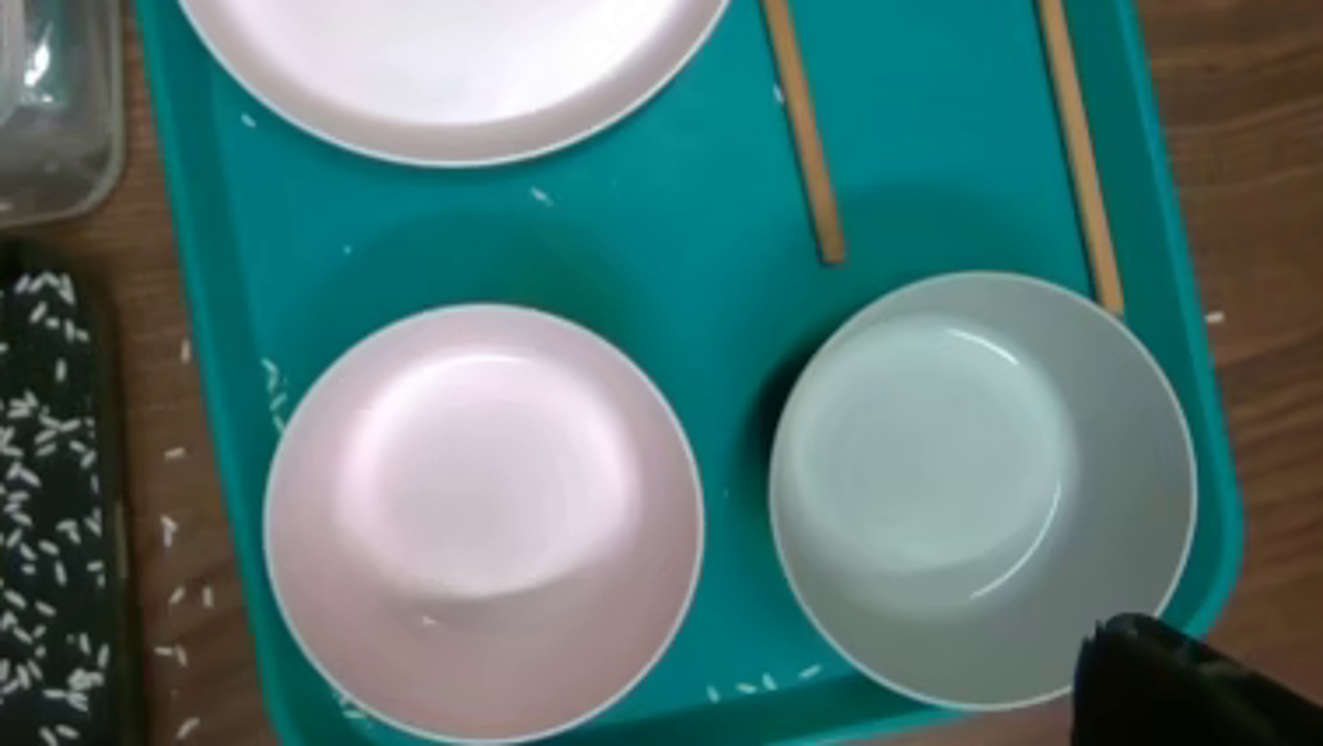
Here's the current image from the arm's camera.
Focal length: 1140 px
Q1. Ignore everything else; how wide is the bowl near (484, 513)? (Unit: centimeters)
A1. 12.2

